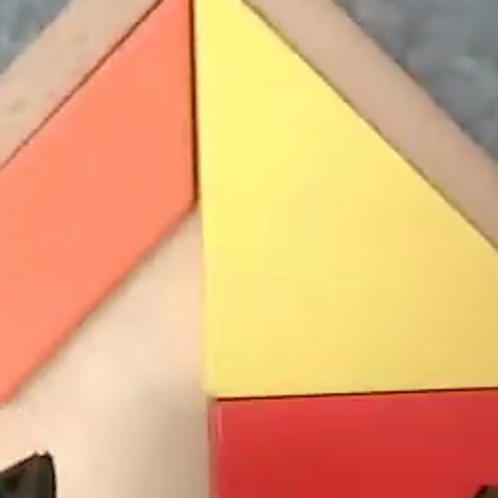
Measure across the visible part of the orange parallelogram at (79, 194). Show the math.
Actual span ≈ 2.7 cm
Opposite edges: (26, 144), (144, 257)
Span in the image = √((144 - 26)² + (257 - 144)²) = 163 px
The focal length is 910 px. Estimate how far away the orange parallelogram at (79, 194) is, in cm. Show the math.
Distance from the camera = focal length × actual span / span in the image = 910 × 2.7 / 163 = 15.1 cm
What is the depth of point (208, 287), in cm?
14.9
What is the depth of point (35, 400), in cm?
15.6
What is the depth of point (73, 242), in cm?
14.9
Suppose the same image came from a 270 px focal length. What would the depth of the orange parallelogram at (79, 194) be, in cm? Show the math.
Distance from the camera = focal length × actual span / span in the image = 270 × 2.7 / 163 = 4.5 cm
